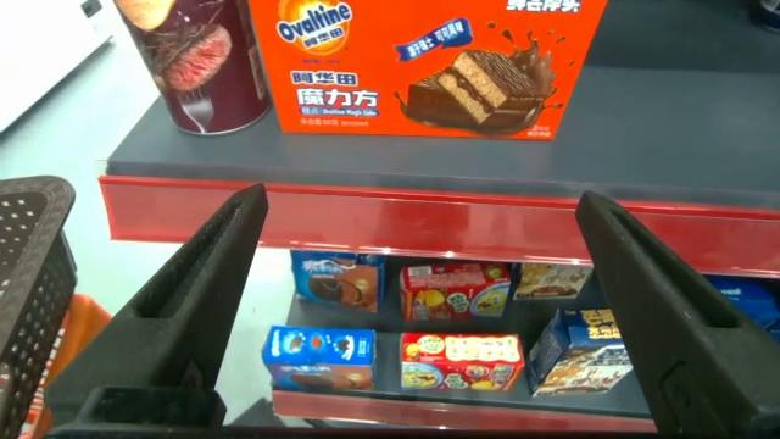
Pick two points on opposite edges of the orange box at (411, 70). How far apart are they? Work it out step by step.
Actual size ≈ 16.8 cm
Edges: (267, 70), (579, 70)
Size in the image = 579 − 267 = 312 px
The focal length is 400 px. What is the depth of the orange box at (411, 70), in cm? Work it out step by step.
Depth = focal length × actual size / size in the image = 400 × 16.8 / 312 = 21.5 cm
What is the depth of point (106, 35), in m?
2.030
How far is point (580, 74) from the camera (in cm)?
29.6
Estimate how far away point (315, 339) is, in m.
0.482
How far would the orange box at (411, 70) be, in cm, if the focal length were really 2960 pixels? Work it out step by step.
Depth = focal length × actual size / size in the image = 2960 × 16.8 / 312 = 159.4 cm
